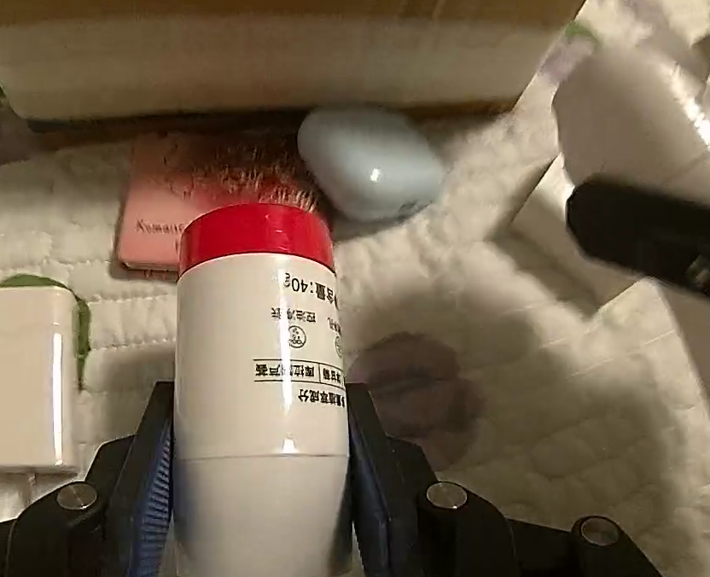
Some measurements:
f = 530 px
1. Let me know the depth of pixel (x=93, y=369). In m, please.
0.140 m
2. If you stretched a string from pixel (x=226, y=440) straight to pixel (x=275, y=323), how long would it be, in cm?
2.2 cm
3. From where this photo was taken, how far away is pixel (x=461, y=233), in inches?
7.5 in
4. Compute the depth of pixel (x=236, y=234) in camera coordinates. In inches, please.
3.8 in
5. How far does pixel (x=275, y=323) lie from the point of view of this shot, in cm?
9.2 cm
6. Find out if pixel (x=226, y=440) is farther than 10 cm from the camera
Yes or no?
no
